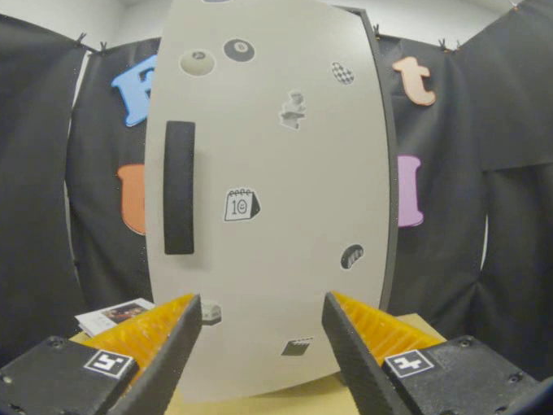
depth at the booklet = 25.0 inches
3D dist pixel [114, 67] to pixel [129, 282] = 42.2 inches
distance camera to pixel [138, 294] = 37.1 inches
